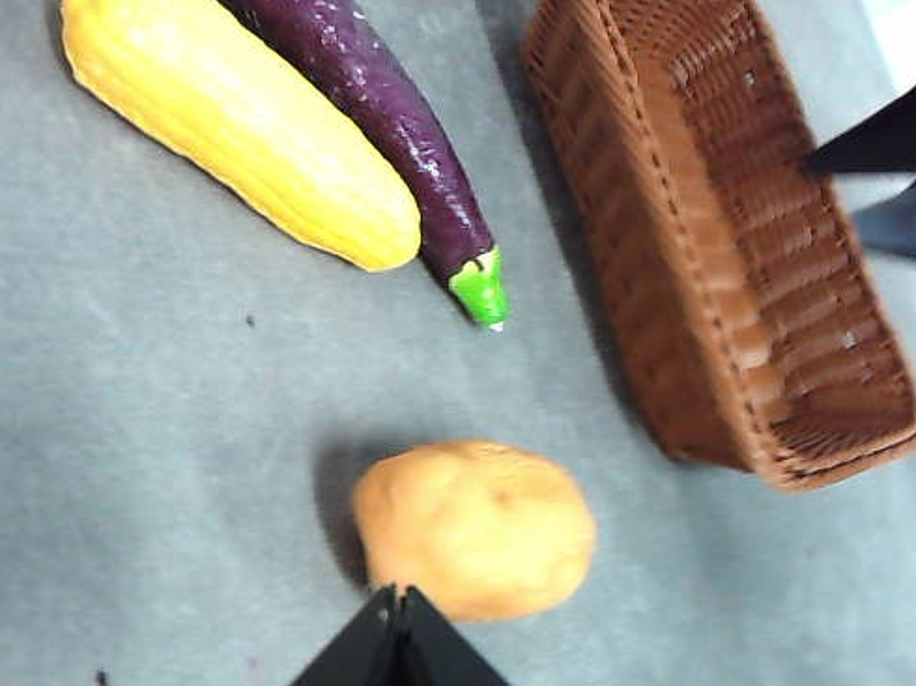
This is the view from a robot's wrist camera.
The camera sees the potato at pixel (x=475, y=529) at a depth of 9.6 in.
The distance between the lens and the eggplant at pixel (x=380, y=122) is 12.2 in.
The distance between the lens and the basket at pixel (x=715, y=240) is 20.2 in.
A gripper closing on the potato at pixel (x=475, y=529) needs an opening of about 2.2 in.
